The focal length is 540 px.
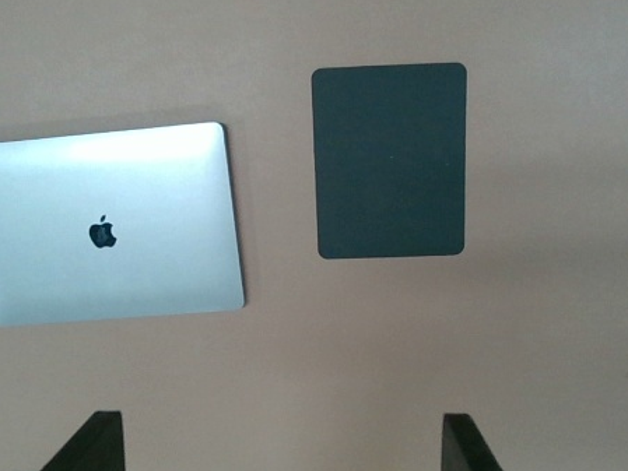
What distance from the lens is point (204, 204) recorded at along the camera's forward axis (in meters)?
0.603

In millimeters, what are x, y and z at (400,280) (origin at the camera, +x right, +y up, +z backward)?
(100, -51, -622)

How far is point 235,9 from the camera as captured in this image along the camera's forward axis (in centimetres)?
56.8

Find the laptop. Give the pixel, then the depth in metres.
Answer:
(102, 224), 0.612 metres

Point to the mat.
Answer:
(392,162)

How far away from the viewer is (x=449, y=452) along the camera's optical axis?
14.6 cm

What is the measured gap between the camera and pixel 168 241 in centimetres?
61.3

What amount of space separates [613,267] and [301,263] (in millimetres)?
355

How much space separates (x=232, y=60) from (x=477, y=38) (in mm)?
259

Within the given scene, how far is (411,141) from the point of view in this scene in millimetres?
588

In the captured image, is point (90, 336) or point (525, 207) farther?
point (90, 336)

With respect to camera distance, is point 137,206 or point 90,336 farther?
point 90,336

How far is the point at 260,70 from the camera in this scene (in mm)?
580

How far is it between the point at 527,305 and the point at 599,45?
29.2cm

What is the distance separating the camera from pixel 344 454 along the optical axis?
67.2 cm

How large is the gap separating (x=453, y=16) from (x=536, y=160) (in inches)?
7.00

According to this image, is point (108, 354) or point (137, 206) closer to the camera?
point (137, 206)

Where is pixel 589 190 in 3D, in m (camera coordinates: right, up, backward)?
(0.305, 0.049, -0.595)

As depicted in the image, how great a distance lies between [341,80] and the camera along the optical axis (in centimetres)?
57.8
